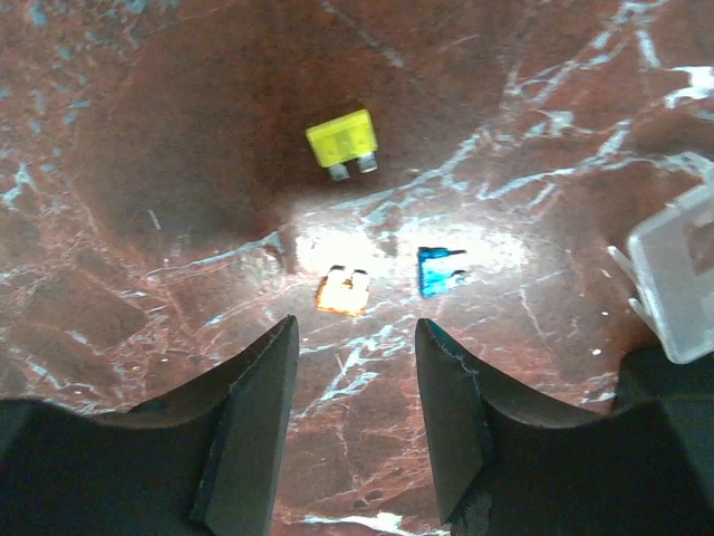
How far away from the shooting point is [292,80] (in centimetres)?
12.5

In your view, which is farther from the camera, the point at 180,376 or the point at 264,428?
the point at 180,376

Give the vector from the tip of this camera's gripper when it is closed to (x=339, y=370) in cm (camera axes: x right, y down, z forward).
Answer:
(-0.2, 2.7, 4.4)

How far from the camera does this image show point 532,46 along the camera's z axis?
5.02 inches

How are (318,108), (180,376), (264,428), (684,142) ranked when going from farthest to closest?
(180,376) → (684,142) → (318,108) → (264,428)

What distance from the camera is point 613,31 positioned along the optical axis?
12.8 centimetres

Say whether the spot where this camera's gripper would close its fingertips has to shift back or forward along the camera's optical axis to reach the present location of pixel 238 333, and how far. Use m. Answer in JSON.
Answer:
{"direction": "forward", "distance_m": 0.026}

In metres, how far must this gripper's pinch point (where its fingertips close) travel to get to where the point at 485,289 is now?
0.065

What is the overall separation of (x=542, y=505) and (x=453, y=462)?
0.037m

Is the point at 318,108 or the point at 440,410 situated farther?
the point at 318,108

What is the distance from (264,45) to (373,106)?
0.035 metres

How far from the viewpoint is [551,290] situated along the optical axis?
0.599ft

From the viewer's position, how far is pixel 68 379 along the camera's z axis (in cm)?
17.8

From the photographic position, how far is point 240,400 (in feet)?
0.267

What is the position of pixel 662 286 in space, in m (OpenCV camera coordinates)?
(0.112, 0.006, 0.160)

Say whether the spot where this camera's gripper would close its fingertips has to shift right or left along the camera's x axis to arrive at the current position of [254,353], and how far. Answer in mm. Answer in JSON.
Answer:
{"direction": "left", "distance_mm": 20}

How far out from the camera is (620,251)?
17.4 cm

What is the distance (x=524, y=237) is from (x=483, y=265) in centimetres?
1.9

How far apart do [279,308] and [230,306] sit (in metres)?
0.019

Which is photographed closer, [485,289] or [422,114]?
[422,114]

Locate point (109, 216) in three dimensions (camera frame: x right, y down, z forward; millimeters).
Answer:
(-81, -18, 142)

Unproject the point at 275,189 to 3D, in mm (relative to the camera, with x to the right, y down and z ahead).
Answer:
(-27, -26, 143)

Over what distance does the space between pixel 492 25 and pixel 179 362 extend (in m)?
0.166

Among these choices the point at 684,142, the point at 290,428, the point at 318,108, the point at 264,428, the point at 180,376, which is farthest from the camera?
the point at 290,428

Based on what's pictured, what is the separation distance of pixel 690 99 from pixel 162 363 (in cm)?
21.6

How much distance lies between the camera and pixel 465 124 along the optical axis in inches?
5.46

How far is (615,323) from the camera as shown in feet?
0.650
